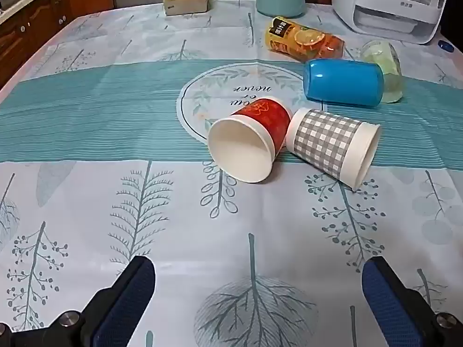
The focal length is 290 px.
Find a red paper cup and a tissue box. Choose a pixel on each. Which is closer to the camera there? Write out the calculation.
Red paper cup: at (246, 141), depth ≈ 26.5 cm
Tissue box: at (178, 3), depth ≈ 56.2 cm
Depths: 26.5 < 56.2
Closer: red paper cup
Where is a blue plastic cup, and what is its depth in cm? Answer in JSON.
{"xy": [336, 81], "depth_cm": 34.8}
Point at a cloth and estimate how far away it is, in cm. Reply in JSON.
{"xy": [45, 202], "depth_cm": 26.6}
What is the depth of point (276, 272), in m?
0.240
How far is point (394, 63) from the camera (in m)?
0.374
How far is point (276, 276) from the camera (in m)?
0.237
